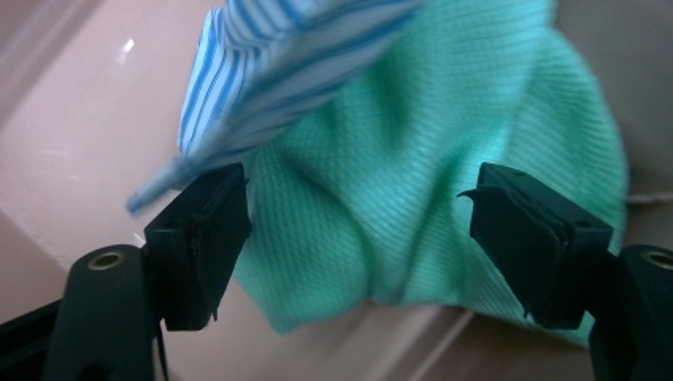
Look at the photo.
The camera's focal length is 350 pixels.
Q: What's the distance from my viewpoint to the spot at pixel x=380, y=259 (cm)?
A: I'd say 11.7 cm.
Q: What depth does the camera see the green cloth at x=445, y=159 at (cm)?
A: 12.2 cm from the camera.
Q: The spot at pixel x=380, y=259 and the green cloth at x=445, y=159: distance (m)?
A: I'd say 0.042 m.
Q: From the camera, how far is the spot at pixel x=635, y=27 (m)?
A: 0.146 m from the camera.
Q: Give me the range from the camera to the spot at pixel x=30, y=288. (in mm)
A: Its depth is about 154 mm.
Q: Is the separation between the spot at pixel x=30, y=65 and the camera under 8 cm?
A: no
